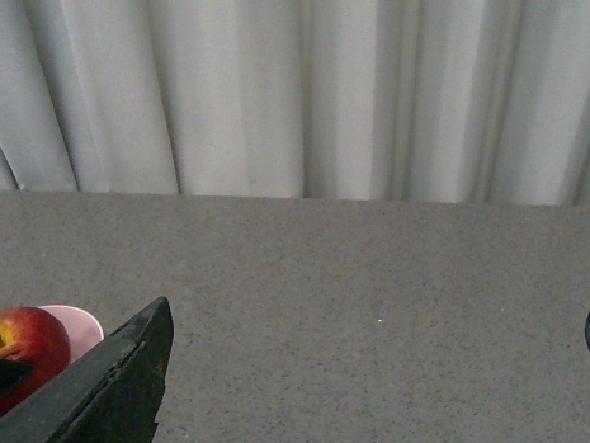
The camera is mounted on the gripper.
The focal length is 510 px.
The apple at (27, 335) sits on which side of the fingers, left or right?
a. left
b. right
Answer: a.
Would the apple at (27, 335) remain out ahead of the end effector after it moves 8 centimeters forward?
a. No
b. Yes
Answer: b.
